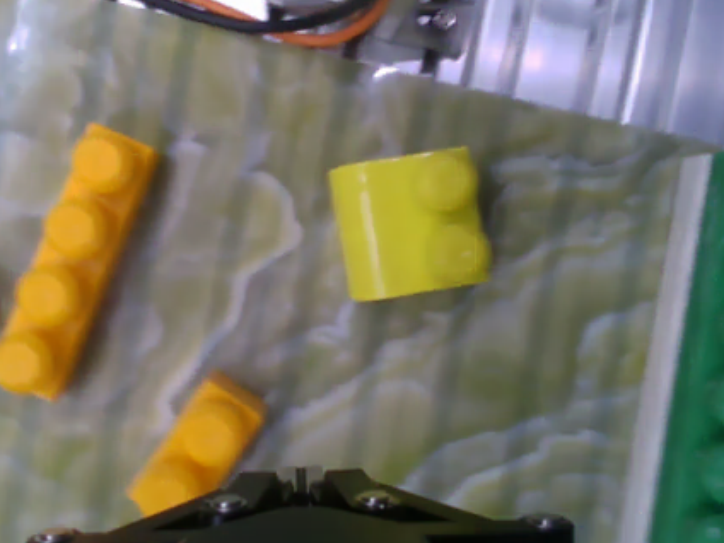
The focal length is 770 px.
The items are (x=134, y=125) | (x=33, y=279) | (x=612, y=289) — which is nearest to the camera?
(x=33, y=279)

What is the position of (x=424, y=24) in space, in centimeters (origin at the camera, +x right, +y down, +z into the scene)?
(3.0, -12.1, 38.0)

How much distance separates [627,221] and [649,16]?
10.4cm

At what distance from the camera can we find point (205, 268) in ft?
1.235

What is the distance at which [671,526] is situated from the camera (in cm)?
36.0

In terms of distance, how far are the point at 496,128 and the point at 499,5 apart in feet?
0.202

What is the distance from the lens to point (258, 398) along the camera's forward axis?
38.0 centimetres

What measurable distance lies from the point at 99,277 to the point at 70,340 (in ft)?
0.104

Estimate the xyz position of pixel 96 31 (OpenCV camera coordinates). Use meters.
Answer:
(-0.128, -0.116, 0.367)

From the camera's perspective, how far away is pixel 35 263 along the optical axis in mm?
346

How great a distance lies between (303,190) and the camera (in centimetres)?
38.1

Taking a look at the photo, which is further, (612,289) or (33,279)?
(612,289)

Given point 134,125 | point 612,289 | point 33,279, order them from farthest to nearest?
point 612,289
point 134,125
point 33,279

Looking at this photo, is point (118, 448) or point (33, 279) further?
point (118, 448)

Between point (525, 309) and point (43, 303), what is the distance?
9.07 inches

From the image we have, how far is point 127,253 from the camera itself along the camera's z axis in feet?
1.220

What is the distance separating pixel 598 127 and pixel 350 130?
12.5 cm

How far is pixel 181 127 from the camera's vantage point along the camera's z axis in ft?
1.224

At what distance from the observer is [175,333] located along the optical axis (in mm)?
375

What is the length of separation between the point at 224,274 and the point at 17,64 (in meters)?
0.141

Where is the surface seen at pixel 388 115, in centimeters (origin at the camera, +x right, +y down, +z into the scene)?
(1.3, -7.8, 38.5)

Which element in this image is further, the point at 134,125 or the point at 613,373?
the point at 613,373

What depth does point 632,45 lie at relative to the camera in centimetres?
40.0
